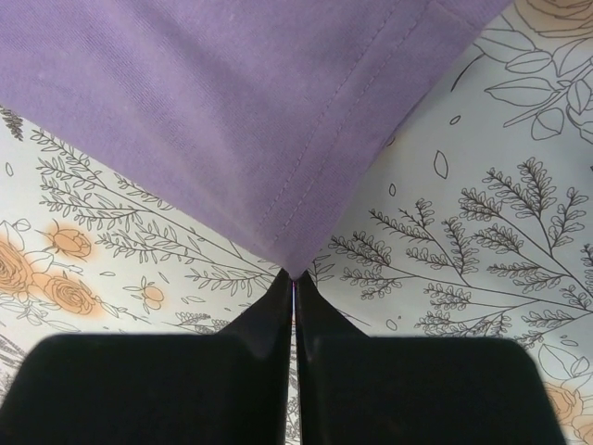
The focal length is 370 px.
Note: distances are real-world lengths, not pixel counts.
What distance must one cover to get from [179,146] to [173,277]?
0.068 metres

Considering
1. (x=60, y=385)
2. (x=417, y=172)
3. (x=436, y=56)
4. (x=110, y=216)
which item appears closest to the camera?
(x=60, y=385)

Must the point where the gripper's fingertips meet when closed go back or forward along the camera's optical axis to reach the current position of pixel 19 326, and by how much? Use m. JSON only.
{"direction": "forward", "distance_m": 0.068}

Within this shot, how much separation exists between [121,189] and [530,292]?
16.7cm

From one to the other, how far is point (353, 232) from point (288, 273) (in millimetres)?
29

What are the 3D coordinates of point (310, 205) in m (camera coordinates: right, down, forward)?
(0.005, -0.008, 0.132)

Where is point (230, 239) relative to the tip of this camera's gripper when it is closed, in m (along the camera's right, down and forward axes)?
(-0.026, -0.014, 0.002)

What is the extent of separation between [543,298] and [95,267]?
197 mm

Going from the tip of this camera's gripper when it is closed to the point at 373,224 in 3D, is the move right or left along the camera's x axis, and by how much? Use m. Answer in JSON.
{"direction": "right", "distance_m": 0.030}

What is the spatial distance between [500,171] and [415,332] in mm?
80

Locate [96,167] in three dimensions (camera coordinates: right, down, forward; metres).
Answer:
(-0.080, -0.024, 0.144)

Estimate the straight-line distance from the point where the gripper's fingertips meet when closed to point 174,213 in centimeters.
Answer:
5.5

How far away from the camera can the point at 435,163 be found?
119mm

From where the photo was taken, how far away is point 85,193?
0.499 feet

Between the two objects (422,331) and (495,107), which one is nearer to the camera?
(495,107)

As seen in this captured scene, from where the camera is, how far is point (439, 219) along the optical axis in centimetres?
12.9

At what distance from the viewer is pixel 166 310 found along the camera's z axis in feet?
0.603

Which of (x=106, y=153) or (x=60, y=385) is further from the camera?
(x=106, y=153)

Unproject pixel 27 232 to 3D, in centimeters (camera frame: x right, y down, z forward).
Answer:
(-12.9, 0.3, 17.2)

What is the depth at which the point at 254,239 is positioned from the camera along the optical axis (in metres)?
0.146

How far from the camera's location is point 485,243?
0.430ft

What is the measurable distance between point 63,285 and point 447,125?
0.195 meters

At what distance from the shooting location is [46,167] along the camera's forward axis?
14.9 centimetres

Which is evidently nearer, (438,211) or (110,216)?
(438,211)

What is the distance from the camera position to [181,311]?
18.2 centimetres

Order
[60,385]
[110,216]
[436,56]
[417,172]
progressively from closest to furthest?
[60,385]
[436,56]
[417,172]
[110,216]

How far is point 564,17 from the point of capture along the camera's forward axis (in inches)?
3.63
